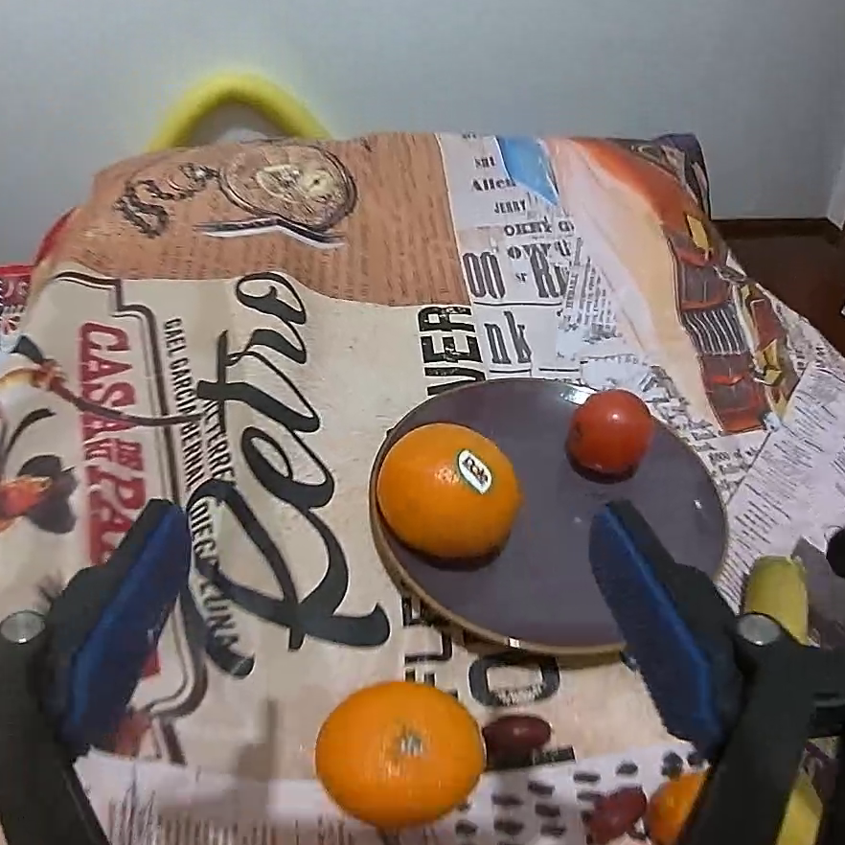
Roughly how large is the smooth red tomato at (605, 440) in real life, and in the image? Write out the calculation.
Actual size ≈ 5.0 cm
Edge pixels: (592, 472), (628, 390)
Apparent size = √((628 - 592)² + (472 - 390)²) = 90 px
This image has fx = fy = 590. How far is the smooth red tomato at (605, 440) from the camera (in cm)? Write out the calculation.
Distance = focal length · actual size / apparent size = 590 · 5.0 / 90 = 32.8 cm
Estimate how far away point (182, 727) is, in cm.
20.1
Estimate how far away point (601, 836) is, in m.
0.160
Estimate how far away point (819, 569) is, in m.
0.260
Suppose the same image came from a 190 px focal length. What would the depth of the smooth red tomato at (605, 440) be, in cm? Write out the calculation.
Distance = focal length · actual size / apparent size = 190 · 5.0 / 90 = 10.6 cm
